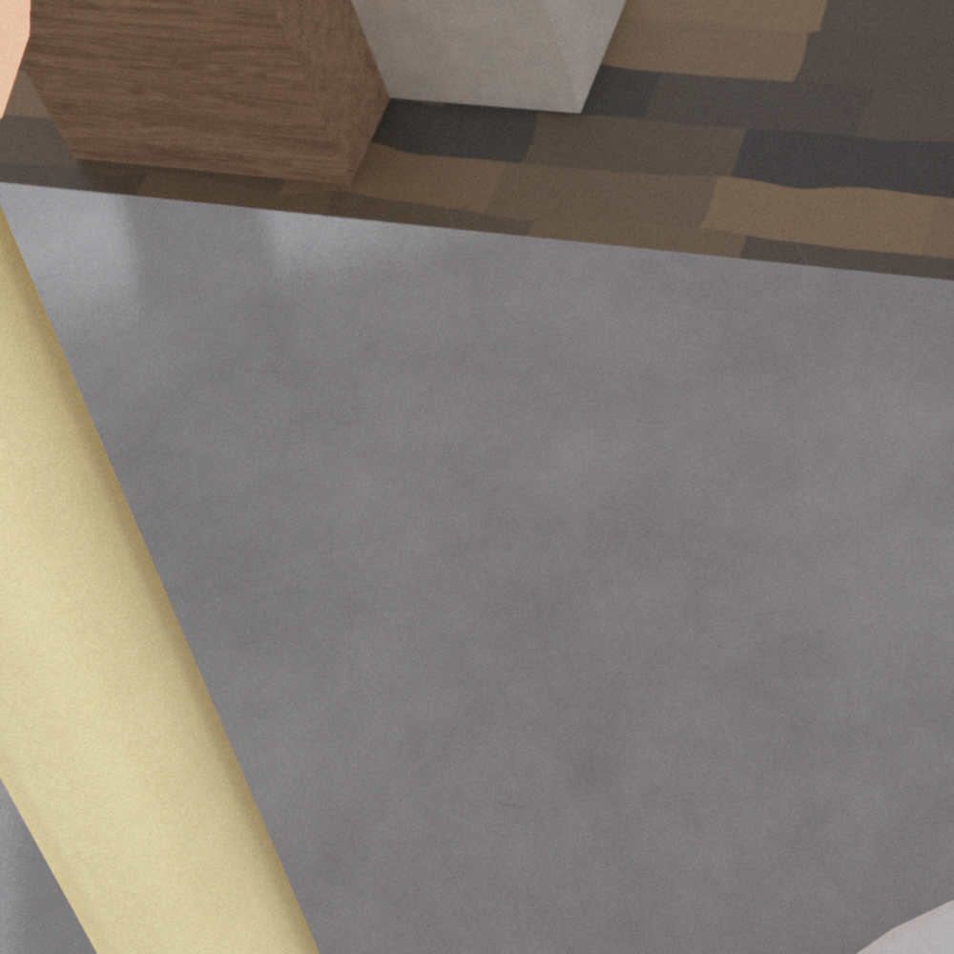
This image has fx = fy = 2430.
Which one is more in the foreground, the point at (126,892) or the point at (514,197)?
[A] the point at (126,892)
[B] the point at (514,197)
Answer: A
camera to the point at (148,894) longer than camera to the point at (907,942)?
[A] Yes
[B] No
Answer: B
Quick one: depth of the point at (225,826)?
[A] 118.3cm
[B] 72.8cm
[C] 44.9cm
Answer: C
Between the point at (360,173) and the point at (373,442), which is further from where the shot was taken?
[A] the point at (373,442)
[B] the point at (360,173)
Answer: B
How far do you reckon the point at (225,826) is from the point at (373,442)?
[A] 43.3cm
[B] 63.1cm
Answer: A
